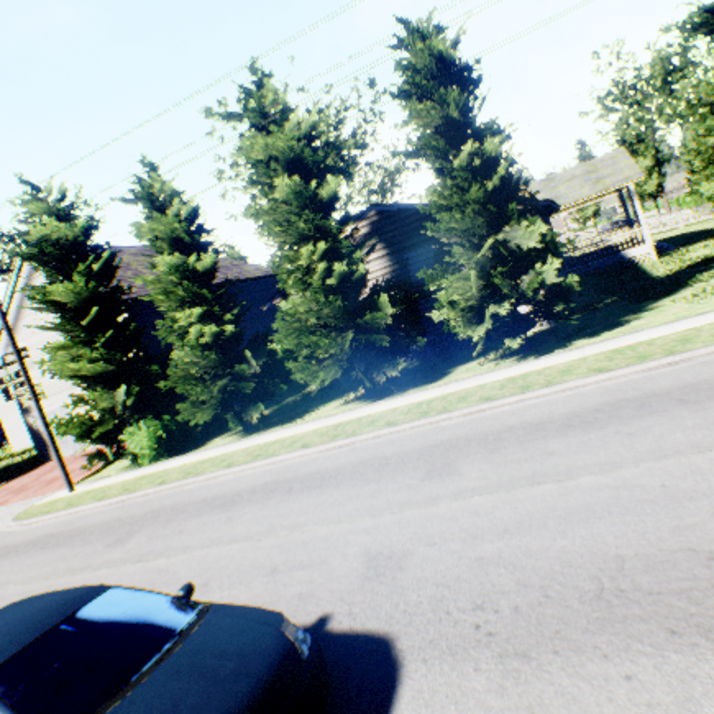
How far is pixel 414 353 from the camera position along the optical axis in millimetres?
23303

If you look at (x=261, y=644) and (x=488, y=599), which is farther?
(x=488, y=599)

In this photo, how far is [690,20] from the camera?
38.8ft

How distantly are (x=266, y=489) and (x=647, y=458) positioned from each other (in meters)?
8.40

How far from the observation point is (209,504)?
13.3 meters

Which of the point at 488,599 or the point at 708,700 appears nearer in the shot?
the point at 708,700

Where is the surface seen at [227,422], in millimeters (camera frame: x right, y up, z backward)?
(-5596, -2779, -24568)

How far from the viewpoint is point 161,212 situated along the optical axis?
1915 cm

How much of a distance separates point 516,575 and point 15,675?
448 centimetres

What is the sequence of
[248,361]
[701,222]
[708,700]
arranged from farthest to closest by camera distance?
1. [701,222]
2. [248,361]
3. [708,700]

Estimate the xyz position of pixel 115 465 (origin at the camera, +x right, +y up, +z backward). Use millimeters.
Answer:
(-10708, -4727, -25785)

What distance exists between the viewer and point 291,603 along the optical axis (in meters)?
7.21

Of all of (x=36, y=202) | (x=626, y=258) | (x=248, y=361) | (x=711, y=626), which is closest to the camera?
(x=711, y=626)

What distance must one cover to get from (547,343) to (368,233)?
28.5 ft

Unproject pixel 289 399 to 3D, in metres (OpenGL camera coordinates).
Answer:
(-2.86, -1.79, -24.29)

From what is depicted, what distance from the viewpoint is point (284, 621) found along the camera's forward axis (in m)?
5.12

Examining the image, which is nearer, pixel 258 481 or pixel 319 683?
pixel 319 683

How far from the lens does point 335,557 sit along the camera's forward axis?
794cm

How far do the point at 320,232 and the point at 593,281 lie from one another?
49.2 ft

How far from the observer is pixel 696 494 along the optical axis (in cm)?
571

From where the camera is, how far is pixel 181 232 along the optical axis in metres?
19.7

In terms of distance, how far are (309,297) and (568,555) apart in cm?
1308

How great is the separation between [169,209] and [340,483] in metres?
13.7
